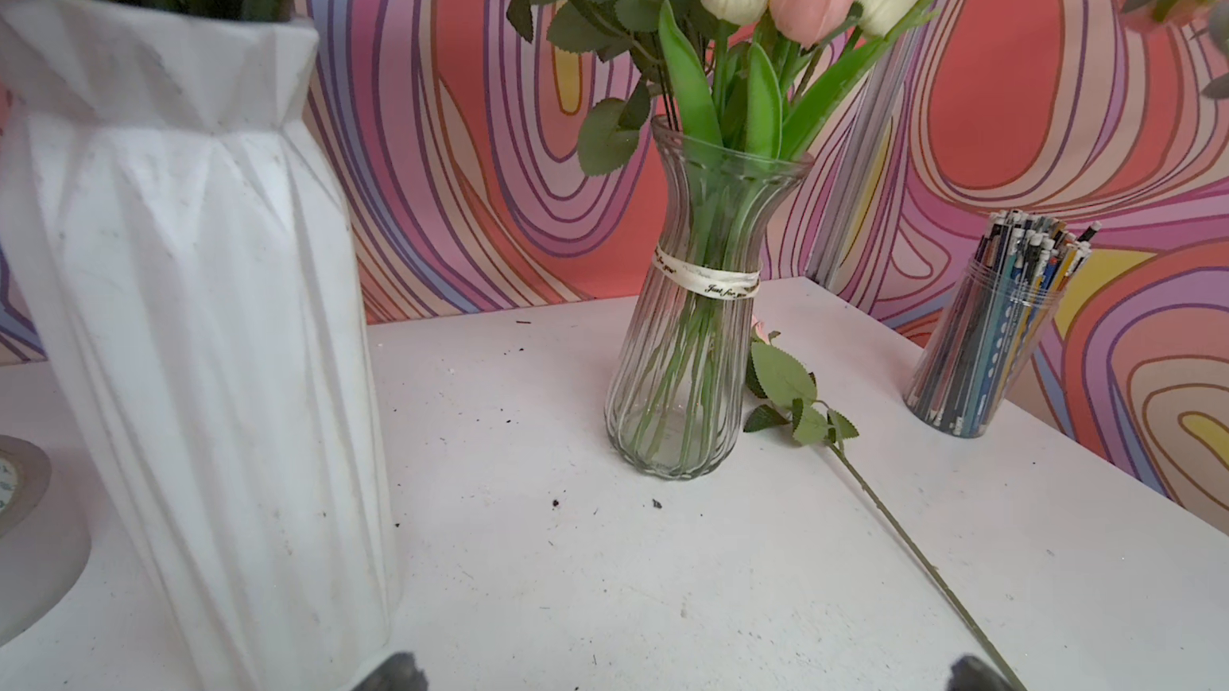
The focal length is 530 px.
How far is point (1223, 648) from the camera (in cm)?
36.9
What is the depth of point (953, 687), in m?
0.09
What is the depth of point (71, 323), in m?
0.13
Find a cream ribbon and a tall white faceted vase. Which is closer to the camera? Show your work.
Cream ribbon: pixel (729, 285), depth ≈ 32.3 cm
Tall white faceted vase: pixel (167, 203), depth ≈ 12.7 cm
Depths: 12.7 < 32.3
Answer: tall white faceted vase
